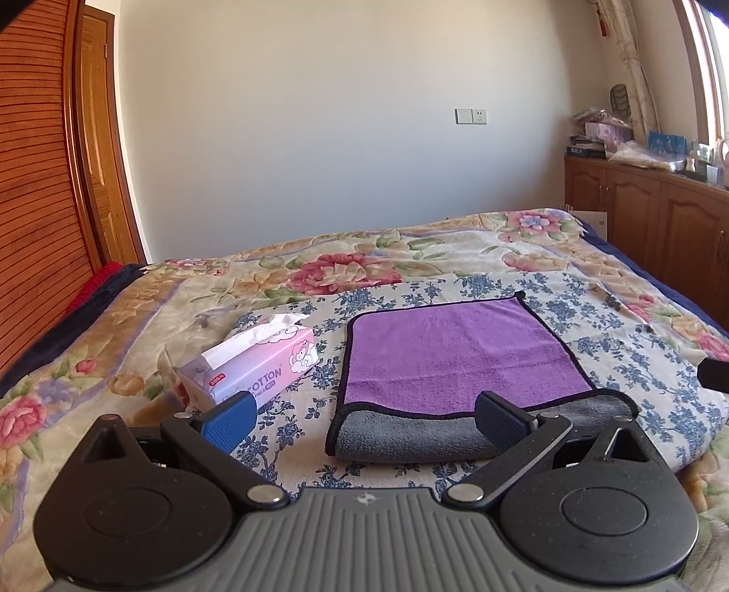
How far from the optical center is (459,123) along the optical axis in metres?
1.533

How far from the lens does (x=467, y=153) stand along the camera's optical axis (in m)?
1.607

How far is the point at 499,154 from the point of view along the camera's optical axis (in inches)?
63.20

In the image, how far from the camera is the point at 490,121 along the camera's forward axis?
1522 mm

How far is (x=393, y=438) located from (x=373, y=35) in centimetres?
184.6

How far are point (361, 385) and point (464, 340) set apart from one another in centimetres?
15.8

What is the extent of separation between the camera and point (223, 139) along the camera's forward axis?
1.497m

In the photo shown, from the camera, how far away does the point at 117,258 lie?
1445 mm

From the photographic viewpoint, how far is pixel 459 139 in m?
1.573

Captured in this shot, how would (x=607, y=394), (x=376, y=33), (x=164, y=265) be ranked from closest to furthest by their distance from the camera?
(x=607, y=394) → (x=164, y=265) → (x=376, y=33)

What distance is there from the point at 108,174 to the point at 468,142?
196.1 cm

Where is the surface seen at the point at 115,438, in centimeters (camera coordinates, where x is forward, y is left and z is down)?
(7.3, 7.3, 3.6)

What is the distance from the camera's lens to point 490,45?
131.1 cm

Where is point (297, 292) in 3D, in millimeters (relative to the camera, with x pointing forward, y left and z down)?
(738, 157, -51)

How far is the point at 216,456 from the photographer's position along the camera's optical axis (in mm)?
73

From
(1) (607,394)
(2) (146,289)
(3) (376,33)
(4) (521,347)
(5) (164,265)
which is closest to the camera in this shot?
(1) (607,394)

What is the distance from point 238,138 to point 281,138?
24.0cm

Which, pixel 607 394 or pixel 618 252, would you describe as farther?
pixel 618 252

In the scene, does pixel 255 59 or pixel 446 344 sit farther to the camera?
pixel 255 59

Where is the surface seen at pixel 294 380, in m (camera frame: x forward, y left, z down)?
(0.408, 0.092, 0.080)

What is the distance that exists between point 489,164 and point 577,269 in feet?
3.934

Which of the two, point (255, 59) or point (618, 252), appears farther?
point (255, 59)

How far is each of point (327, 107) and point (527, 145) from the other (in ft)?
3.623
